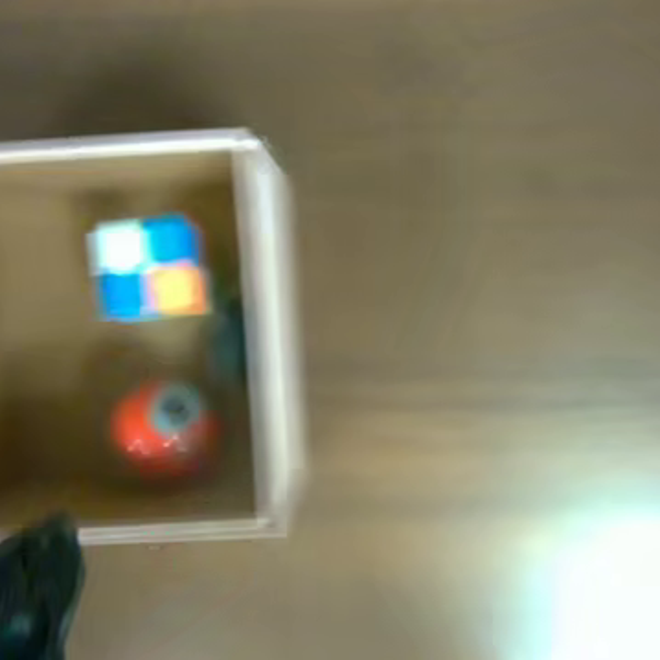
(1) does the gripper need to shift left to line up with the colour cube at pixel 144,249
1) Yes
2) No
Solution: 1
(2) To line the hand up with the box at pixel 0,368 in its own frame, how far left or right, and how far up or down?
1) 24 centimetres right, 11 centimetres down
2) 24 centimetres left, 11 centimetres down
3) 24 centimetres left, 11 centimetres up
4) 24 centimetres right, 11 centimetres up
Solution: 2
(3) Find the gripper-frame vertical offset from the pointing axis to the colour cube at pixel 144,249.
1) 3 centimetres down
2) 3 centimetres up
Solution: 1
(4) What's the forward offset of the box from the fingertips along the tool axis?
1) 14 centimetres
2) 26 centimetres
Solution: 2
